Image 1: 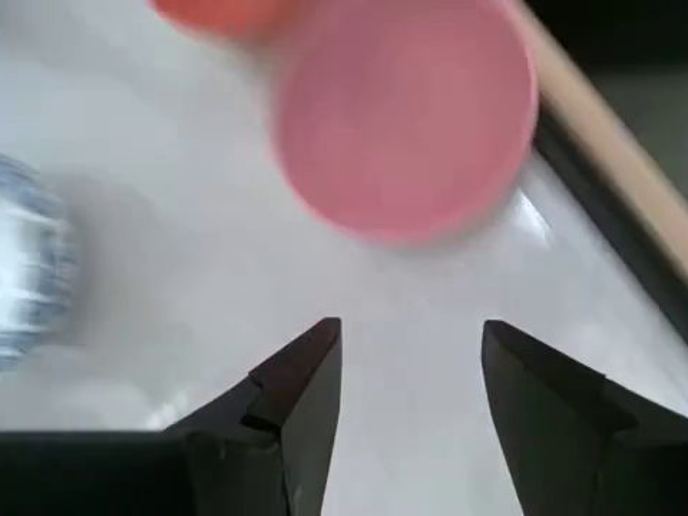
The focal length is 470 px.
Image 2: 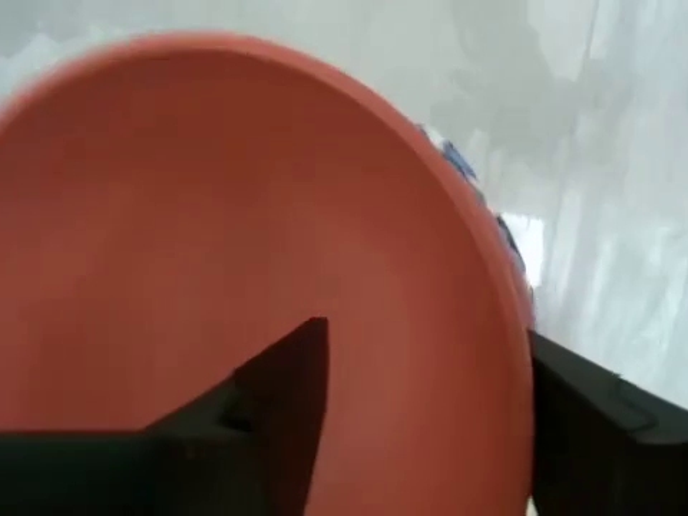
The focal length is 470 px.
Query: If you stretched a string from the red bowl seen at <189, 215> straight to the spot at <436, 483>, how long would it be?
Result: The estimated distance from the spot at <436, 483> to the red bowl seen at <189, 215> is 3.4 in.
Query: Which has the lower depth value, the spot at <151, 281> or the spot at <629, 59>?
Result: Looking at the spot at <151, 281> and the spot at <629, 59>, the camera sits closer to the spot at <151, 281>.
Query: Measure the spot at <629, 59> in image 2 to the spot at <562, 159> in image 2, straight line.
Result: The distance from the spot at <629, 59> in image 2 to the spot at <562, 159> in image 2 is 2.0 in.
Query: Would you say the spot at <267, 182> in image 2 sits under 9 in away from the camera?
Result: Yes
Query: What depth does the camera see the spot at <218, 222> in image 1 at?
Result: By my estimate, the spot at <218, 222> in image 1 is 15.2 in from the camera.
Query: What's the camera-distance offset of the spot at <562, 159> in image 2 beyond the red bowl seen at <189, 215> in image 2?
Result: Compared with the red bowl seen at <189, 215> in image 2, the spot at <562, 159> in image 2 is farther from the lens by 2.8 in.
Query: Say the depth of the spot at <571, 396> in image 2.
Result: Seen from the camera, the spot at <571, 396> in image 2 lies at a depth of 2.7 in.
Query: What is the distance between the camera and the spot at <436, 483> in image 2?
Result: Seen from the camera, the spot at <436, 483> in image 2 lies at a depth of 4.0 in.
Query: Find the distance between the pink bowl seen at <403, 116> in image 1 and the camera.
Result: The distance from the camera to the pink bowl seen at <403, 116> in image 1 comes out to 12.7 in.
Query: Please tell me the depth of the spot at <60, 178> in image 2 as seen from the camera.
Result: The estimated depth of the spot at <60, 178> in image 2 from the camera is 4.2 in.
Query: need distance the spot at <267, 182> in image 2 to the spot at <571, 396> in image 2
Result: The 3D distance between the spot at <267, 182> in image 2 and the spot at <571, 396> in image 2 comes to 3.1 in.
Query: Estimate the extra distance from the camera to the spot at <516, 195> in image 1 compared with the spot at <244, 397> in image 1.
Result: Depth-wise, the spot at <516, 195> in image 1 exceeds the spot at <244, 397> in image 1 by 9.0 in.
